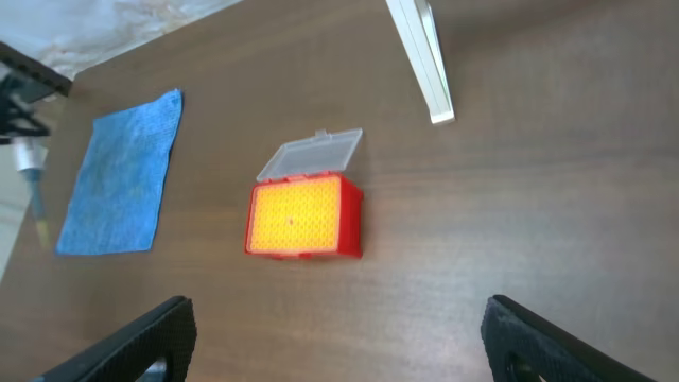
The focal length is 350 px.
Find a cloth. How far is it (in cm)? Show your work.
Pixel: (117, 174)
Opposite edges: (103, 254), (134, 106)
Apparent size = sqrt((134 - 103)^2 + (254 - 106)^2) = 151 px
Actual size: about 30.3 cm
Distance = focal length * actual size / apparent size = 350 * 30.3 / 151 = 70.2 cm
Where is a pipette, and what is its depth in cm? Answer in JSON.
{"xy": [25, 169], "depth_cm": 56.0}
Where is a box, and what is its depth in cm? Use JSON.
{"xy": [302, 216], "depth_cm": 37.2}
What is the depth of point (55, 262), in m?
0.686
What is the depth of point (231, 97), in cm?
58.6
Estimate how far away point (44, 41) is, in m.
0.824
